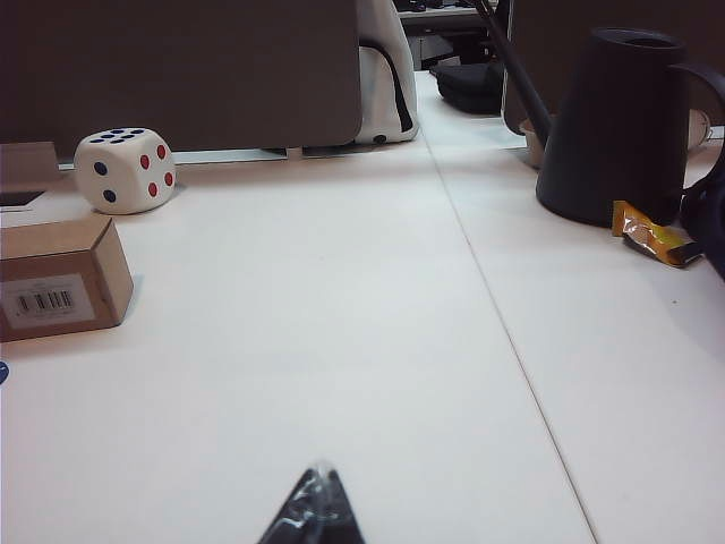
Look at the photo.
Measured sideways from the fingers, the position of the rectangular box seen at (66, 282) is 0.22 m to the left.
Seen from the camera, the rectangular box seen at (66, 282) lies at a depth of 0.38 m.
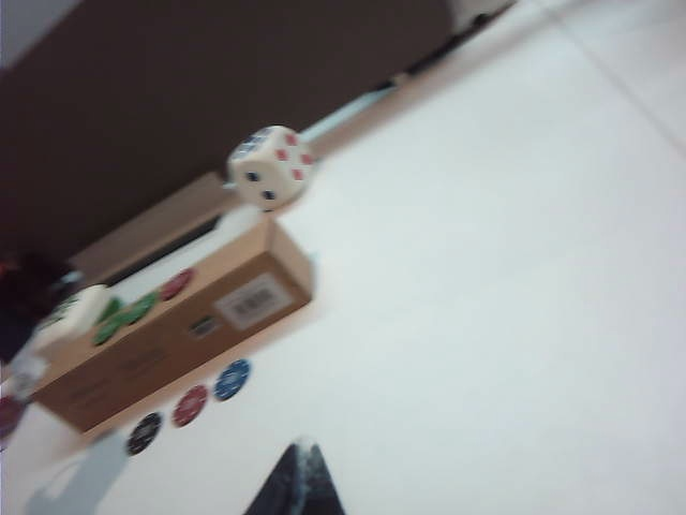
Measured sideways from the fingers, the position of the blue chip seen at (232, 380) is 0.10 m to the left.
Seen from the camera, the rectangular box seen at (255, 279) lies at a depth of 0.42 m.
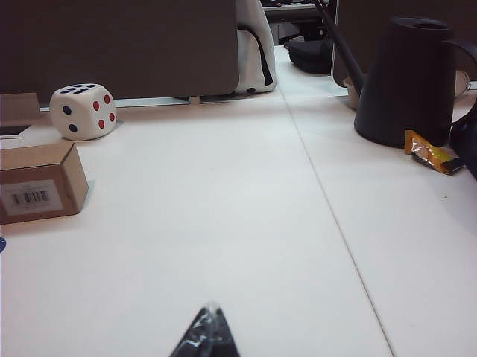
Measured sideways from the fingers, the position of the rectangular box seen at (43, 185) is 0.22 m to the left.
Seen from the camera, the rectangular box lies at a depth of 0.38 m.
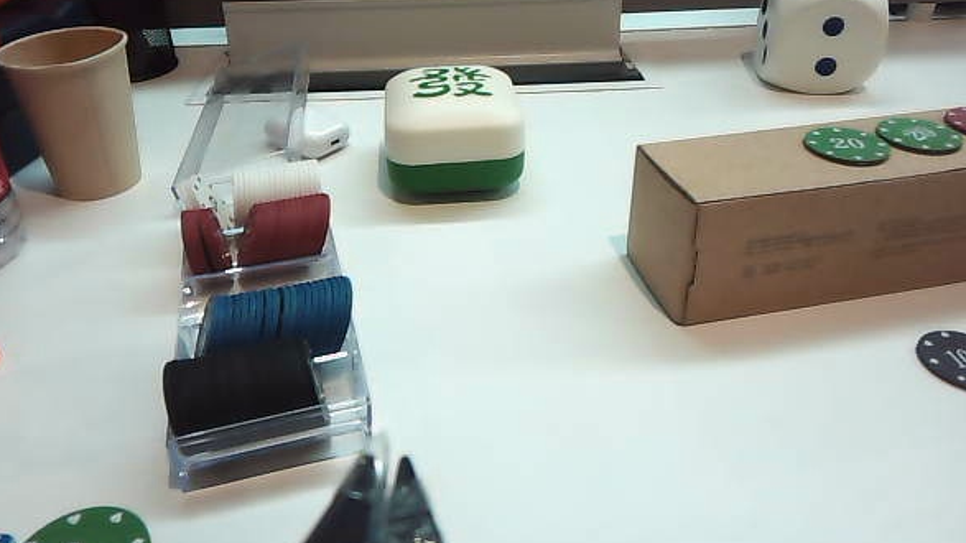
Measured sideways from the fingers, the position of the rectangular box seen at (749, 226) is 0.14 m to the right.
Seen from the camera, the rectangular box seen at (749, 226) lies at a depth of 0.34 m.
